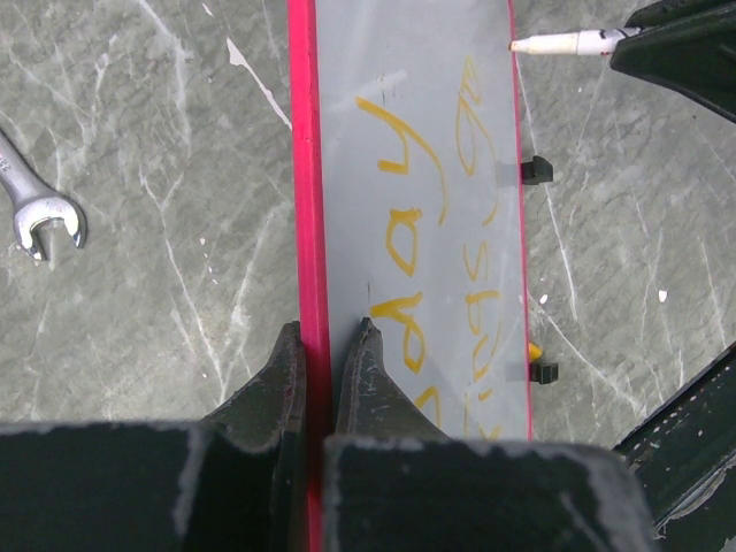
Q1. Assess if point x=613, y=77 is at a larger distance from the camera than point x=146, y=273.
a: No
b: Yes
A1. b

Q2. Which is the closer of the two, point x=248, y=523 or point x=610, y=398?
a: point x=248, y=523
b: point x=610, y=398
A2. a

Q3. How far is point x=146, y=273 to point x=248, y=523?
a: 58 cm
b: 33 cm
A3. b

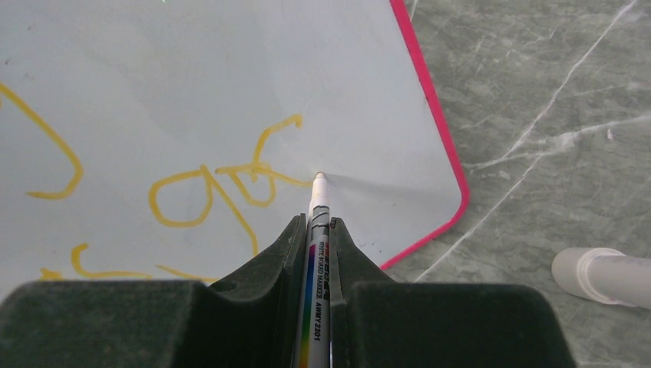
Q4. Assess if point x=95, y=97 is at a larger distance from the camera than point x=528, y=334.
a: No
b: Yes
A4. b

Q5. Which is the closer of the two, point x=381, y=240 or point x=217, y=31?
a: point x=217, y=31
b: point x=381, y=240
A5. a

Q6. How far is point x=381, y=240 to point x=528, y=334?
a: 33 cm
b: 13 cm
c: 8 cm
d: 20 cm
A6. d

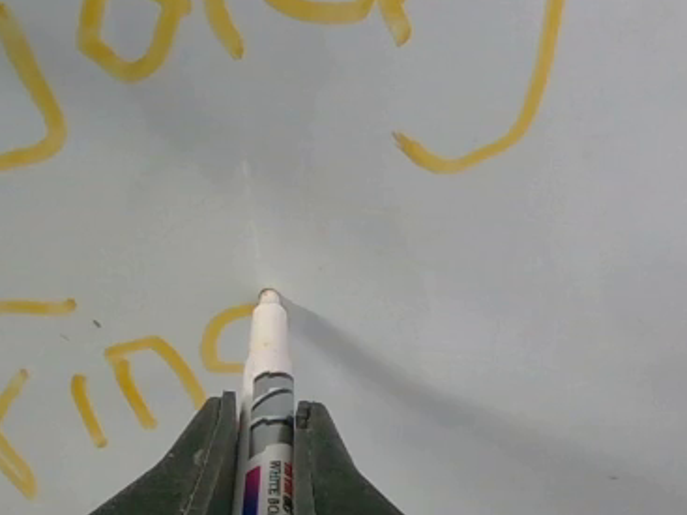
Q7. Assess if point x=182, y=79 is at a larger distance from the camera than point x=195, y=371.
a: No
b: Yes
A7. a

Q8. How far is point x=403, y=205 to point x=182, y=79?
a: 3 cm
b: 5 cm
A8. b

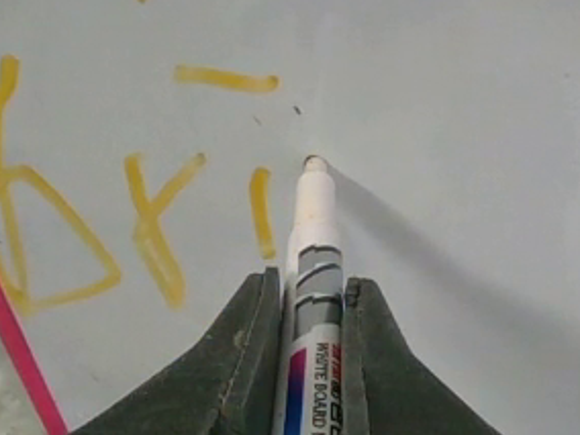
Q9. Assess if point x=542, y=23 is at a larger distance from the camera than point x=446, y=239.
a: Yes
b: No
A9. b

Q10. How far is point x=446, y=239 to point x=542, y=23?
a: 26 cm
b: 12 cm
c: 6 cm
A10. c

